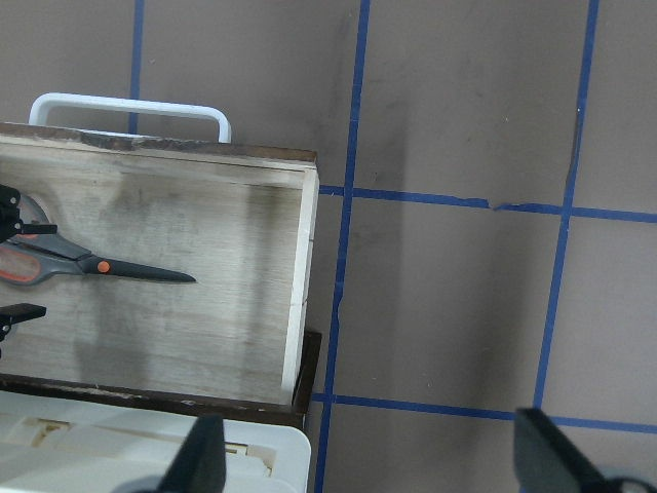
**Question:** How much does the wrist need to advance for the fingertips to be even with the blade @ (92,264)? Tell me briefly.
**Answer:** Around 10.3 inches to go.

**Question:** How far must I push the gripper forward so the fingertips line up with the scissors @ (31,257)? Answer in a sentence.
**Answer:** It's 10.4 inches.

**Question:** How far to the side of the end effector does the scissors @ (31,257) lie? Tell me briefly.
**Answer:** Around 10.9 inches left.

**Question:** how far is the blade @ (92,264) off the gripper centerline, left or right? Tell me briefly.
**Answer:** 8.8 inches left or so.

